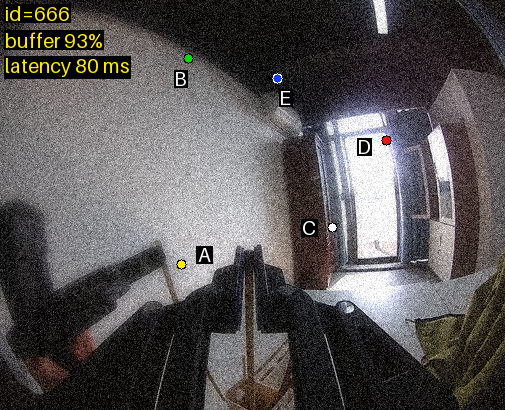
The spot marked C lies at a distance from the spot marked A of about 211 centimetres.
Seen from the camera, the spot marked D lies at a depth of 245 centimetres.
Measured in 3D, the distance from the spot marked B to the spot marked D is 297 centimetres.
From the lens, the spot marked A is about 98 centimetres away.
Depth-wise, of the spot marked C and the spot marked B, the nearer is the spot marked B.
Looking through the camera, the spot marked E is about 225 centimetres away.
